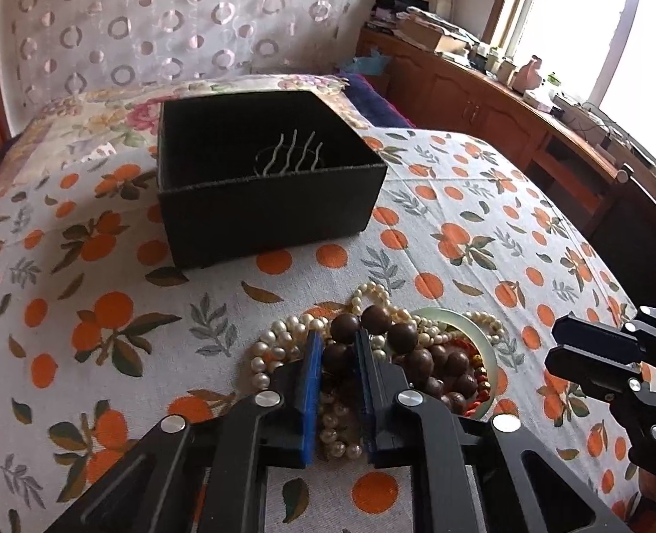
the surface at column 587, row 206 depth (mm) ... 871
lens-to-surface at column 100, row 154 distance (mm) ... 574
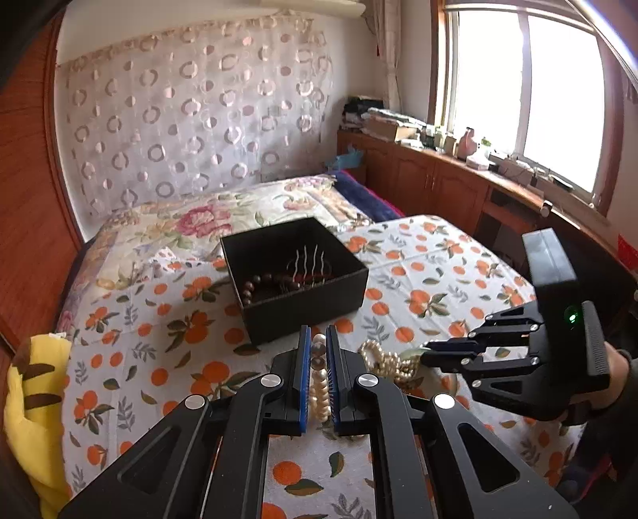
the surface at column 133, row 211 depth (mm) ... 1034
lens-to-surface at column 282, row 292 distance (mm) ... 286
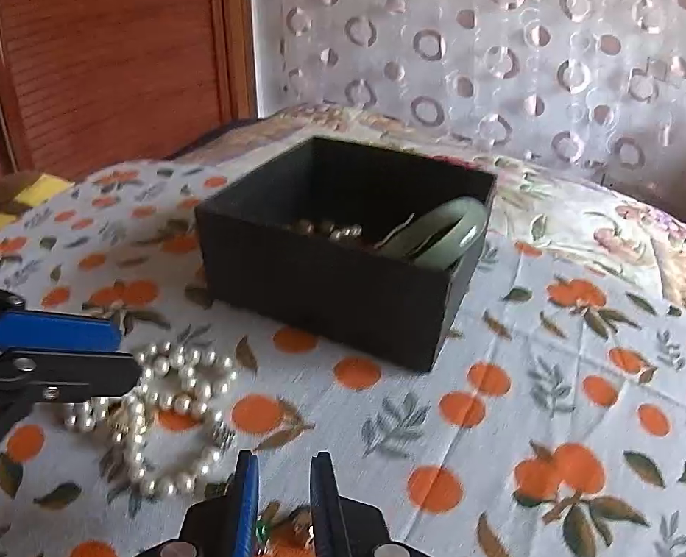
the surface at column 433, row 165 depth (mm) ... 277
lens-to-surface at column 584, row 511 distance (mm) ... 147
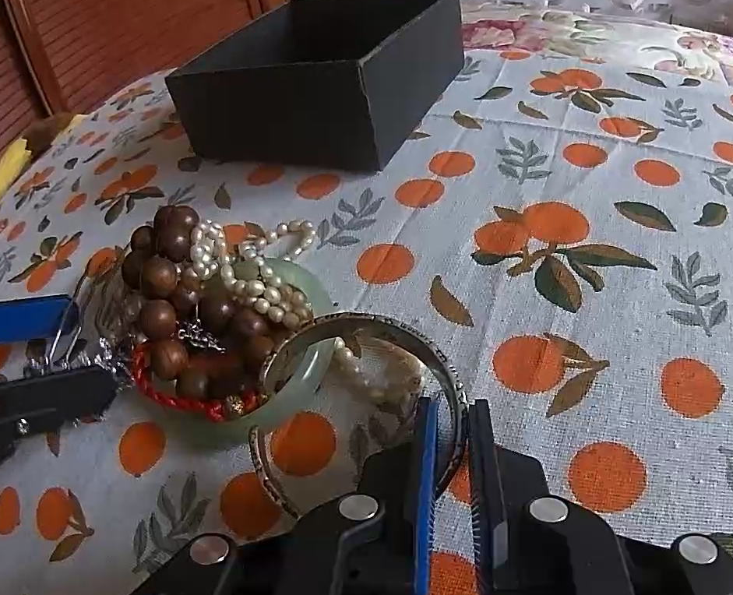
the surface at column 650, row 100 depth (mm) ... 226
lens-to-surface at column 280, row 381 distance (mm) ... 144
